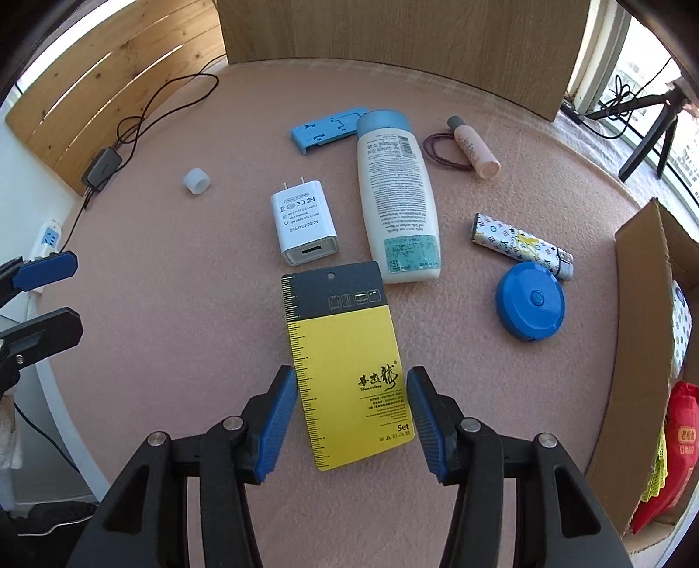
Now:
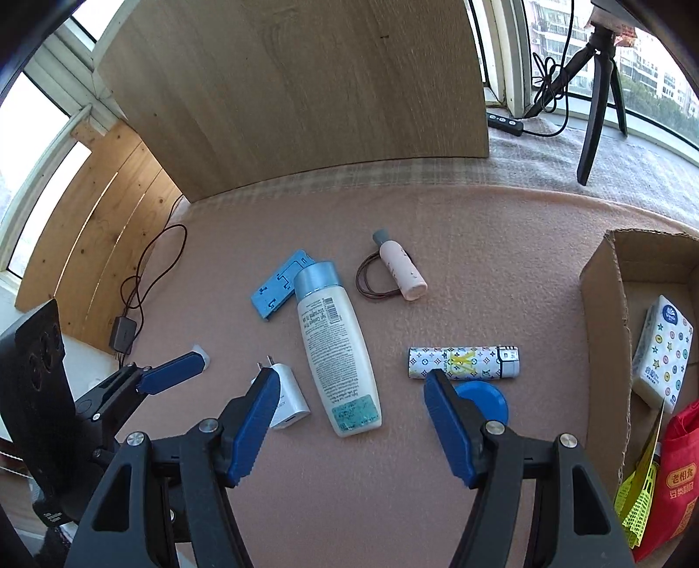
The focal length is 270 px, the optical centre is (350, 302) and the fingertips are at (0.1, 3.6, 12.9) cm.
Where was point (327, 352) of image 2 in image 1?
[394, 178]
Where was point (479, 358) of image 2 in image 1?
[542, 247]
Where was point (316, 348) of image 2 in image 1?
[380, 172]
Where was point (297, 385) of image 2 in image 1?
[330, 215]
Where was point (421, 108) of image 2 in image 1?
[516, 57]
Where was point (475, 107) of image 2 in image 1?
[559, 80]
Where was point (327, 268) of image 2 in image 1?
[402, 118]
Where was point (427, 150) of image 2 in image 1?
[503, 91]
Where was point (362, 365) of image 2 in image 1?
[429, 207]
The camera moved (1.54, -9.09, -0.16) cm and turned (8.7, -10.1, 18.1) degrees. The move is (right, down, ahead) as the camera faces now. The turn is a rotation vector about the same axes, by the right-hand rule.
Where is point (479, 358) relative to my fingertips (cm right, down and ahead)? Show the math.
Same point in image 1: (542, 247)
Lens distortion: too large to triangulate
Estimated depth ≈ 16.7 cm
Right of the camera ≈ 8.8 cm
Down from the camera ≈ 3.8 cm
Offset = (right, down, depth) − fingertips = (8.8, 3.8, 16.7) − (0.1, 3.6, 12.9) = (8.7, 0.2, 3.8) cm
Between the fingers? no
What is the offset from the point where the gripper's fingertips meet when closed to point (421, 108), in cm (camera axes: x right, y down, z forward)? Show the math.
Same point in image 1: (516, 57)
Lens distortion: too large to triangulate
Estimated depth ≈ 21.7 cm
Right of the camera ≈ 7.3 cm
Down from the camera ≈ -20.0 cm
Offset = (right, down, depth) − fingertips = (7.3, -20.0, 21.7) − (0.1, 3.6, 12.9) = (7.2, -23.6, 8.8) cm
Between the fingers? no
